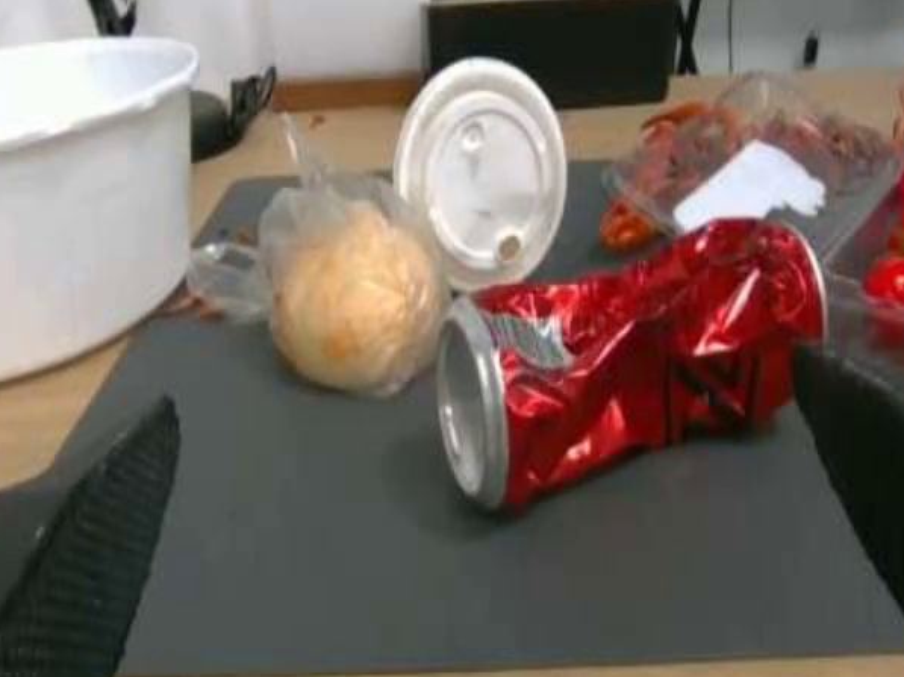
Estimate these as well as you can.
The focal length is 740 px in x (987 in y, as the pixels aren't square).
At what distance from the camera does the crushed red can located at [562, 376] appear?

Around 24.7 centimeters.

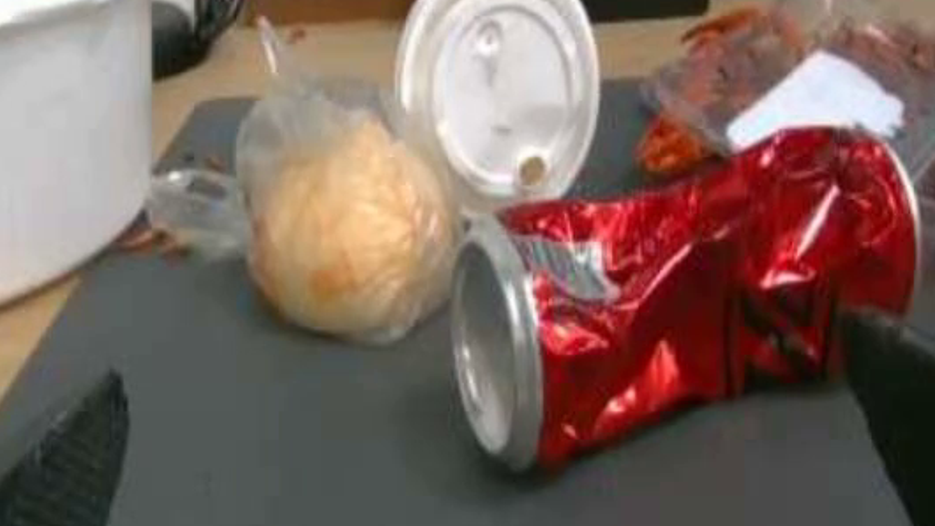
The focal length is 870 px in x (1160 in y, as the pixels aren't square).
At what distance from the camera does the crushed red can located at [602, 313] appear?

Around 23.9 centimeters.

